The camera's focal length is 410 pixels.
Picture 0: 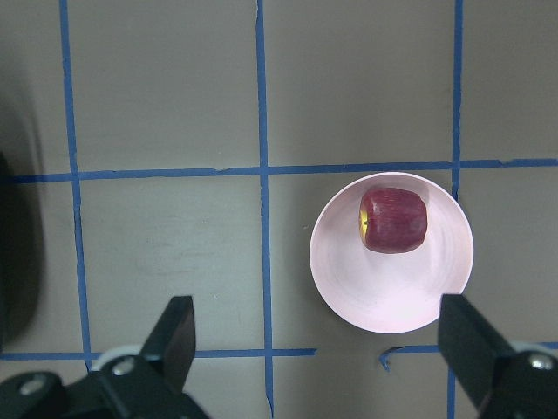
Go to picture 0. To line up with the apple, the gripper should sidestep right.
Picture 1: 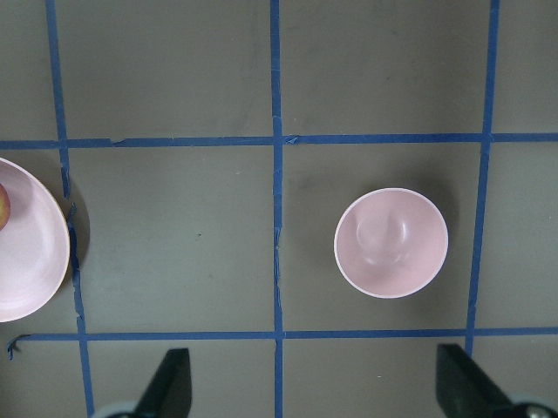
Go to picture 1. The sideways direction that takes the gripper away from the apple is right.
